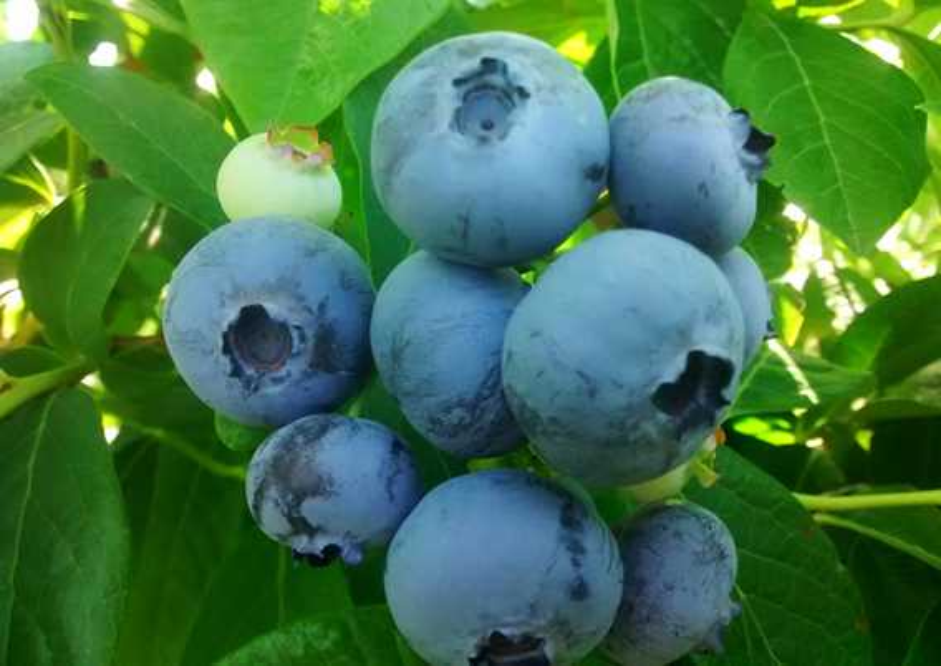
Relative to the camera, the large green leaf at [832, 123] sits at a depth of 18.6 centimetres.
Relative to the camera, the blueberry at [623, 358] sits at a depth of 12.0 centimetres.
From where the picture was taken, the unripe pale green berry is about 15.2 centimetres away.
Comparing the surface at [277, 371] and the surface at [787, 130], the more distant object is the surface at [787, 130].
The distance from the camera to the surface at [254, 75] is 14.8 centimetres.
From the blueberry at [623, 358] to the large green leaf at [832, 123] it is 7.4 centimetres.
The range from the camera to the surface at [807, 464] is 21.3 centimetres.
